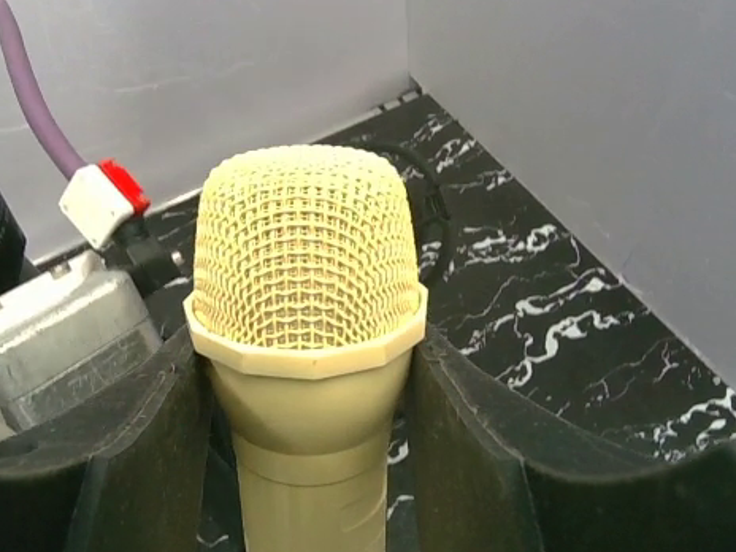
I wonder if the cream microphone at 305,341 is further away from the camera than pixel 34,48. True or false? False.
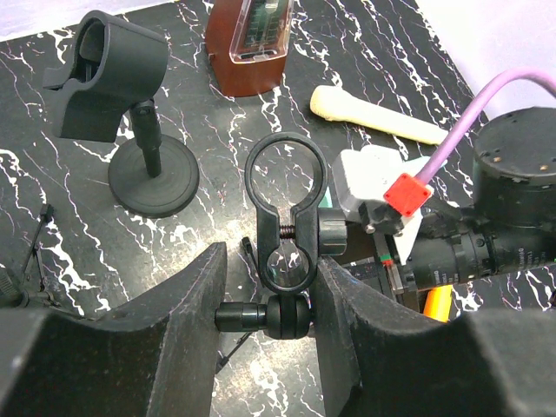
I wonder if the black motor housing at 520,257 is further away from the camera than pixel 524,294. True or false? False.
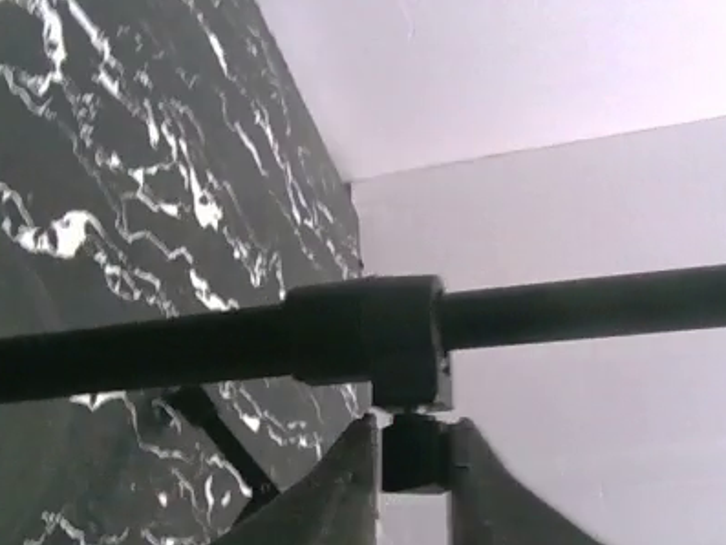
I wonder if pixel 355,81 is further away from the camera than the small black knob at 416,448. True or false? True.
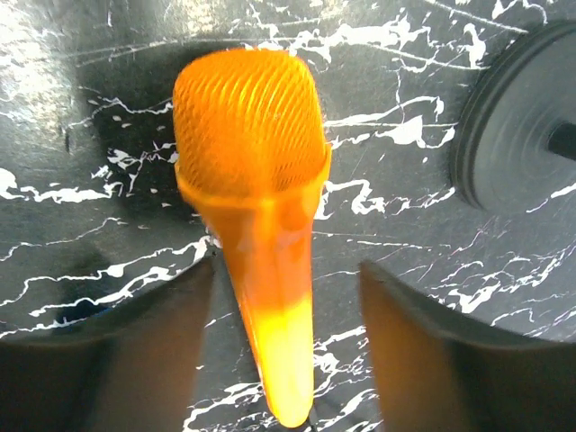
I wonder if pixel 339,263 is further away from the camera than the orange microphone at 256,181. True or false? True.
